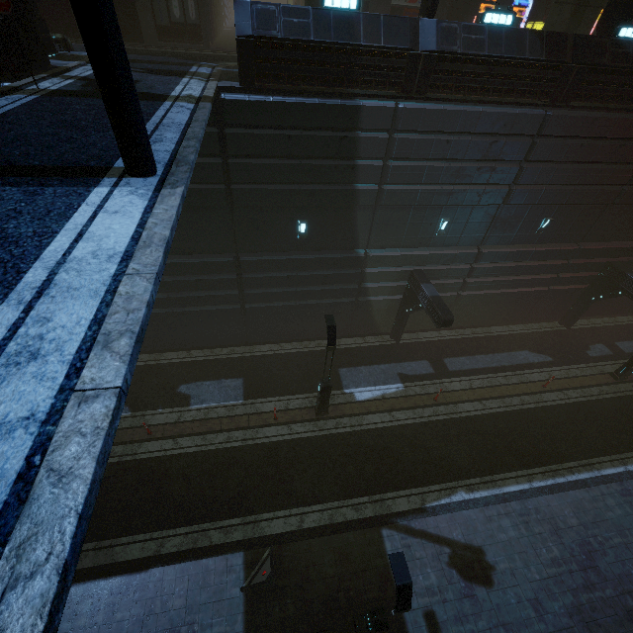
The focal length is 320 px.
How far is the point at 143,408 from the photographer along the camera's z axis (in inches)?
586

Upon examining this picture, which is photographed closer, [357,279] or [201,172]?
[201,172]

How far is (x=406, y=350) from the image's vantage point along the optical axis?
18.7 metres

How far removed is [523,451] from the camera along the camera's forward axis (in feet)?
48.2

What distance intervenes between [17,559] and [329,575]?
41.0 feet

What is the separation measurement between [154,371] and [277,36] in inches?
594

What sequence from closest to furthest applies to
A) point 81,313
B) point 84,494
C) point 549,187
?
point 84,494
point 81,313
point 549,187

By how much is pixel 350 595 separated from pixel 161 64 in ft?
67.3

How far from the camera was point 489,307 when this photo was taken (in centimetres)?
1952

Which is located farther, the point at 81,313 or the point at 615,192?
the point at 615,192

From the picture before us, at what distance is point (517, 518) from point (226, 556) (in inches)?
446

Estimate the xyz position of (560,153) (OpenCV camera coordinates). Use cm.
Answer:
(1007, -672, 1308)

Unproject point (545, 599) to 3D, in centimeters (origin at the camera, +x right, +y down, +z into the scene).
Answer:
(787, 974, 1088)

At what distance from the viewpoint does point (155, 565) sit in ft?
35.5

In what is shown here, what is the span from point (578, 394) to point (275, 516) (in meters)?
17.0

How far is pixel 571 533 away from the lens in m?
12.4

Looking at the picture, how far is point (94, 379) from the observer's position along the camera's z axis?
2088 millimetres

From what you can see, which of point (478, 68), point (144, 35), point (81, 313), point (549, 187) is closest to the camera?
point (81, 313)

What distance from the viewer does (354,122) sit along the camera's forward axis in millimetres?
10992

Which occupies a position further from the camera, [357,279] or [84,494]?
[357,279]

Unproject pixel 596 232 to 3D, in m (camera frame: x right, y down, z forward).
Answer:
(14.84, -4.42, 16.75)

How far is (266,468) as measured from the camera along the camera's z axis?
43.8 ft

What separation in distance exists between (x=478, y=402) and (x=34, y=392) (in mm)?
18149
